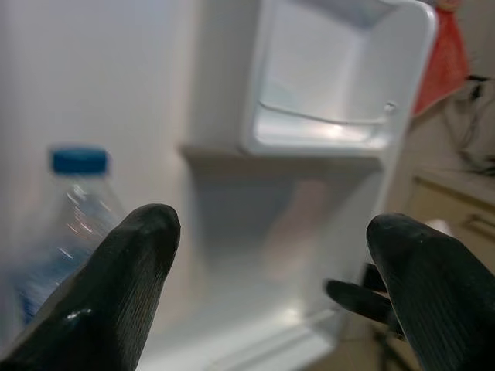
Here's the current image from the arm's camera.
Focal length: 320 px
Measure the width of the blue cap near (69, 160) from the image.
0.016 meters
